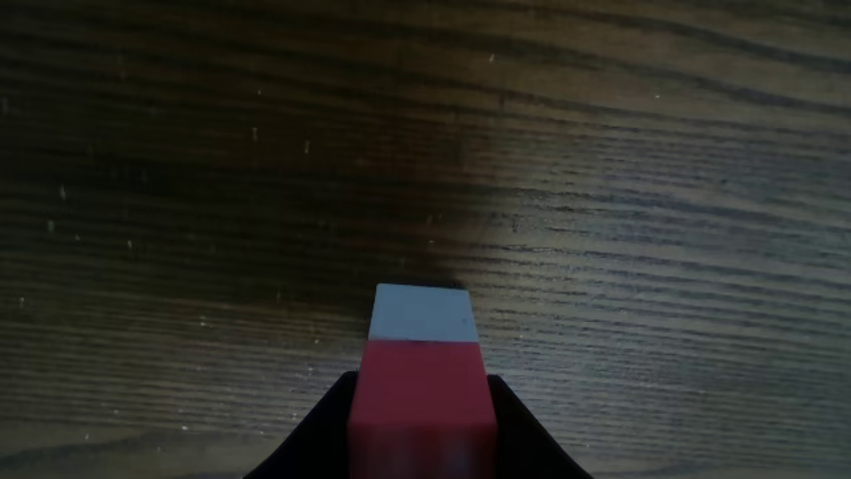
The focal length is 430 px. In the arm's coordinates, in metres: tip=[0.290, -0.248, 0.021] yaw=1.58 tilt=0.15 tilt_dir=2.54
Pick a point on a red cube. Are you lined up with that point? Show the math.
Red cube: at (422, 379)
Spot straight below the gripper: (417, 400)
Offset right in the picture ~ 0.001 m
Offset up in the picture ~ 0.010 m
Picture right, in the arm's axes = (cos(yaw), sin(yaw)) = (cos(1.58), sin(1.58)) = (-0.009, 1.000)
Picture up, in the arm's axes = (-sin(yaw), cos(yaw)) = (-1.000, -0.009)
Move = offset right * picture right + offset up * picture up = 0.001 * (-0.009, 1.000) + 0.010 * (-1.000, -0.009) = (-0.010, 0.001) m
Goal = tip + move = (0.290, -0.248) + (-0.010, 0.001) = (0.280, -0.247) m
Length of the move = sqrt((-0.010)**2 + 0.001**2) = 0.010 m
Lined up (within 0.02 m)? 0.010 < 0.02, so yes
